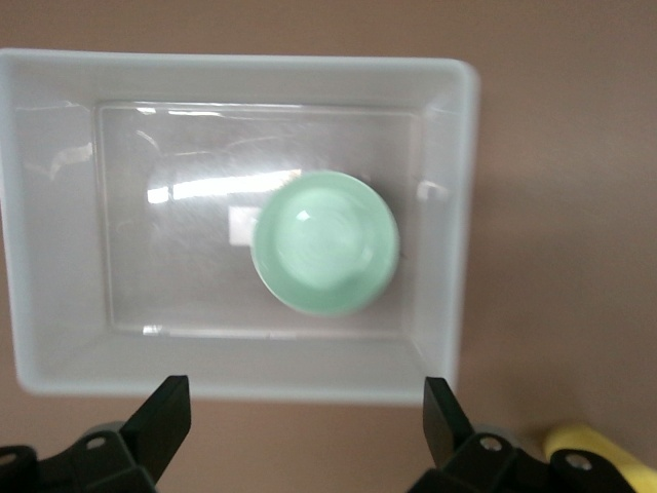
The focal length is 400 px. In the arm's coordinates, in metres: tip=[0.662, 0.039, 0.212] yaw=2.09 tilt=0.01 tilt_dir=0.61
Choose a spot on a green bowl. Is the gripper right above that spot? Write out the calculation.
Green bowl: at (327, 242)
Where the gripper would land: (320, 293)
Gap right in the picture: about 0.008 m
Gap up in the picture: about 0.048 m
Picture right, in the arm's axes = (cos(yaw), sin(yaw)) = (cos(2.09), sin(2.09)) = (-0.496, 0.868)
Picture up, in the arm's axes = (-sin(yaw), cos(yaw)) = (-0.868, -0.496)
Move = gap right * picture right + gap up * picture up = 0.008 * (-0.496, 0.868) + 0.048 * (-0.868, -0.496) = (-0.046, -0.017) m
Target = tip + move = (0.662, 0.039) + (-0.046, -0.017) = (0.616, 0.022) m
Distance to move = sqrt((-0.046)^2 + (-0.017)^2) = 0.049 m
Lined up (within 0.02 m)? 0.049 >= 0.02, so no
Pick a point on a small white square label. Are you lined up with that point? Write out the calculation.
Small white square label: at (243, 223)
Where the gripper would land: (320, 293)
Gap right in the picture: about -0.071 m
Gap up in the picture: about 0.068 m
Picture right, in the arm's axes = (cos(yaw), sin(yaw)) = (cos(2.09), sin(2.09)) = (-0.496, 0.868)
Picture up, in the arm's axes = (-sin(yaw), cos(yaw)) = (-0.868, -0.496)
Move = gap right * picture right + gap up * picture up = -0.071 * (-0.496, 0.868) + 0.068 * (-0.868, -0.496) = (-0.024, -0.095) m
Target = tip + move = (0.662, 0.039) + (-0.024, -0.095) = (0.638, -0.056) m
Distance to move = sqrt((-0.024)^2 + (-0.095)^2) = 0.098 m
Lined up (within 0.02 m)? 0.098 >= 0.02, so no
